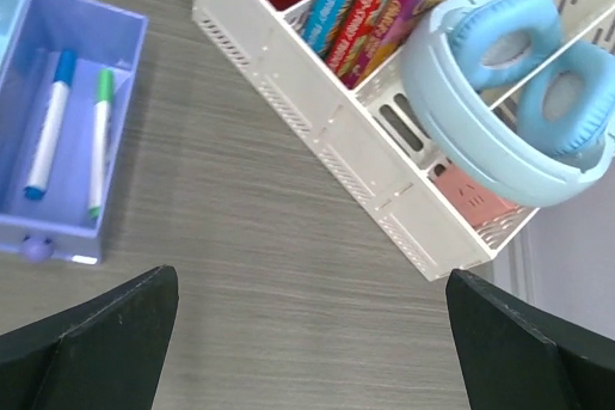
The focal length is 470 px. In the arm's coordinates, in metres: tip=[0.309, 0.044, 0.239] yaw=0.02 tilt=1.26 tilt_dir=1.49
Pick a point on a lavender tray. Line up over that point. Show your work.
Lavender tray: at (51, 226)
Spot straight below the gripper: (222, 352)
Error right in the image ≈ -0.112 m
Error up in the image ≈ 0.056 m
Image right, in the arm's axes = (cos(yaw), sin(yaw)) = (cos(0.02), sin(0.02)) = (1.000, 0.020)
Image up, in the arm's axes = (-sin(yaw), cos(yaw)) = (-0.020, 1.000)
Move = error right × image right + error up × image up = -0.112 × (1.000, 0.020) + 0.056 × (-0.020, 1.000) = (-0.113, 0.054) m
Target = tip + move = (0.309, 0.044) + (-0.113, 0.054) = (0.196, 0.098) m
Length of the move = √((-0.113)² + 0.054²) = 0.125 m
Lined up before the move (within 0.02 m)? 0.125 ≥ 0.02, so no
